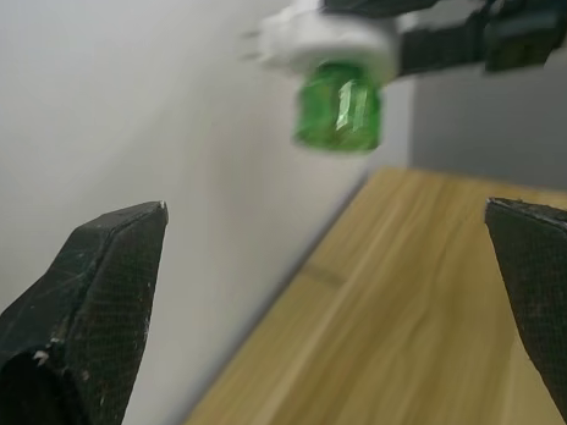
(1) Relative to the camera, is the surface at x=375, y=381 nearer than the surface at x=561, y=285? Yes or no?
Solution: no
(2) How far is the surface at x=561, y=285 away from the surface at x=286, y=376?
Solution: 11.8 inches
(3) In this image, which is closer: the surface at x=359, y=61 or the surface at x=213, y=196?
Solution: the surface at x=359, y=61
